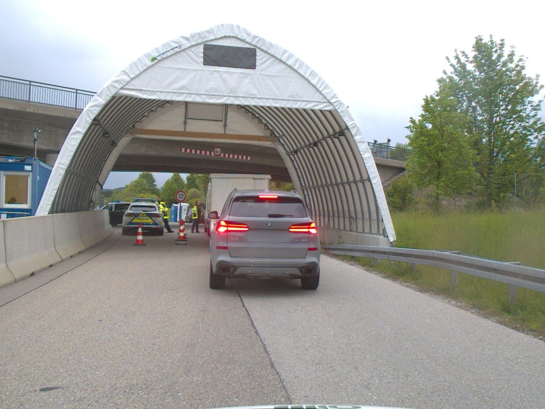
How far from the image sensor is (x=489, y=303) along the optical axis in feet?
28.1

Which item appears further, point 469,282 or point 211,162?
point 211,162

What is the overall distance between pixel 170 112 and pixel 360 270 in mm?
15883

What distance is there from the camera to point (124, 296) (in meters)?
9.06

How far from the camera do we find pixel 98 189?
2565 cm

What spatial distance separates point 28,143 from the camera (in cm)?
3226

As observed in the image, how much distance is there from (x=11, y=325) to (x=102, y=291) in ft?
8.85

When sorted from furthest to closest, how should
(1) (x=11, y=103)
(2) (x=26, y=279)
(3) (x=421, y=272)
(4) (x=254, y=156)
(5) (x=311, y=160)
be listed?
(4) (x=254, y=156) > (1) (x=11, y=103) > (5) (x=311, y=160) > (3) (x=421, y=272) > (2) (x=26, y=279)

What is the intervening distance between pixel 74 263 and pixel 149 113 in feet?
44.1

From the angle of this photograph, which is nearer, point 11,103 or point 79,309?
point 79,309

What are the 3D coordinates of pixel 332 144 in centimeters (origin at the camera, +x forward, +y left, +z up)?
(2073, -226, 218)

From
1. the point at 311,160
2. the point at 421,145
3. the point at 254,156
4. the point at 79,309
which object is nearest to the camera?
the point at 79,309

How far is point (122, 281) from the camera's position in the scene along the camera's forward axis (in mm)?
10802

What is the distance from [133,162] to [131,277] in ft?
103

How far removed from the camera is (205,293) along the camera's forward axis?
30.6ft

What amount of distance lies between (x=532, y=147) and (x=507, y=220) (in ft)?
63.2

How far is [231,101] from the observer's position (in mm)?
16705

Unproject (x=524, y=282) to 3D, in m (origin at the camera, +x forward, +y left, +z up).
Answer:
(7.82, -3.62, -1.07)

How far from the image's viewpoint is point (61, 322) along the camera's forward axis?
705 centimetres

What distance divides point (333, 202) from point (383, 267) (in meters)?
9.47

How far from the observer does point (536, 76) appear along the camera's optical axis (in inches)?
1251

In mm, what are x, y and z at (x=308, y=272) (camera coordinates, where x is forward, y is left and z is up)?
(9511, -621, -1120)

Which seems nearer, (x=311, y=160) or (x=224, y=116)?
(x=311, y=160)
